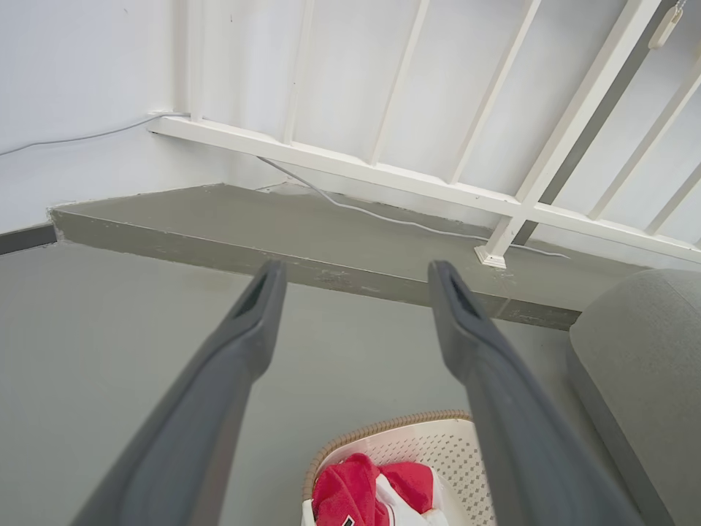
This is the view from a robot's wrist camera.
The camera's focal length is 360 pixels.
Question: Does the camera see the spot at (x=294, y=356) from a shorter distance than the spot at (x=699, y=158)? True or false?
Answer: true

Question: In this image, which is closer: the spot at (x=31, y=188) or the spot at (x=79, y=490)?
Answer: the spot at (x=79, y=490)

Question: Distance from the spot at (x=31, y=188) to the spot at (x=600, y=440)? Round it. Don't use digits.
Answer: one hundred seventeen centimetres

Question: Let me know the depth of the spot at (x=600, y=440). Round it. Don't use digits.
Answer: sixty-eight centimetres

Question: Find the real distance, not the image one, between the spot at (x=79, y=490) and the spot at (x=518, y=33). Round it. Don't use digits.
Answer: ninety-eight centimetres

Question: 100 centimetres — is the spot at (x=518, y=33) closer than that to the camera? True or false?
Answer: true

Question: Along the viewing direction, how far away is the spot at (x=144, y=311)? Round it. Don't use digits.
Answer: sixty-five centimetres

